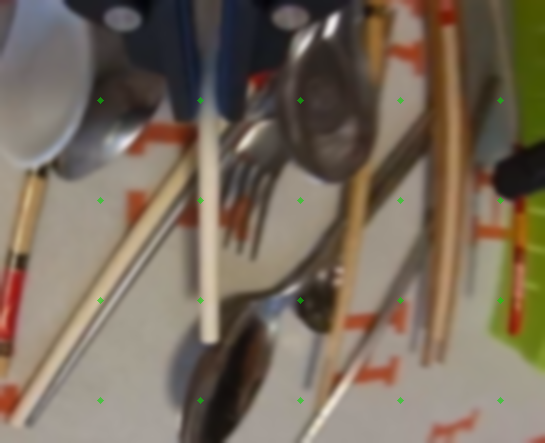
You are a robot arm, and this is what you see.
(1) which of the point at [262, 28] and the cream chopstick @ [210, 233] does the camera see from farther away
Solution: cream chopstick @ [210, 233]
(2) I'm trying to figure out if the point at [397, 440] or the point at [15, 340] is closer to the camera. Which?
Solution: point at [15, 340]
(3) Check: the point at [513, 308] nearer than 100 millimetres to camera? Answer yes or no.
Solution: No.
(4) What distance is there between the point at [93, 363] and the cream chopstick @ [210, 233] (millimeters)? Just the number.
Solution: 68
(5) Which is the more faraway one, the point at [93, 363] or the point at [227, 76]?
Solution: point at [93, 363]
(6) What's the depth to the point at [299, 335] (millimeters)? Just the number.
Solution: 189
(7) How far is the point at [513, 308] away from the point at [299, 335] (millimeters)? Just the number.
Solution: 108
